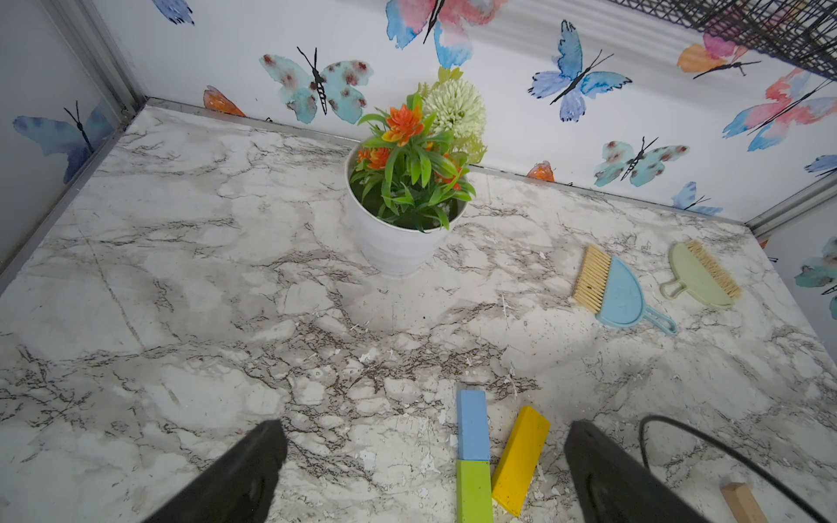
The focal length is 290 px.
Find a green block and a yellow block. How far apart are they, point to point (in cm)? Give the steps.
Green block: at (475, 505), depth ~ 26.6 cm
Yellow block: at (521, 454), depth ~ 29.4 cm
Offset in the image plane ~ 5.8 cm
Depth offset = 29.4 - 26.6 = 2.8 cm
Total distance = sqrt(offset in the image plane**2 + depth offset**2) = sqrt(5.8**2 + 2.8**2) = 6.4 cm
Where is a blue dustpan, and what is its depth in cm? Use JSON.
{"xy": [626, 307], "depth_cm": 42.6}
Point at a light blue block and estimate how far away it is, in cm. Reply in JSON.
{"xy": [472, 407], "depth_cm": 30.5}
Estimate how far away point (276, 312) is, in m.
0.320
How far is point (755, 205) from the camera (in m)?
0.603
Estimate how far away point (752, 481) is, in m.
0.350
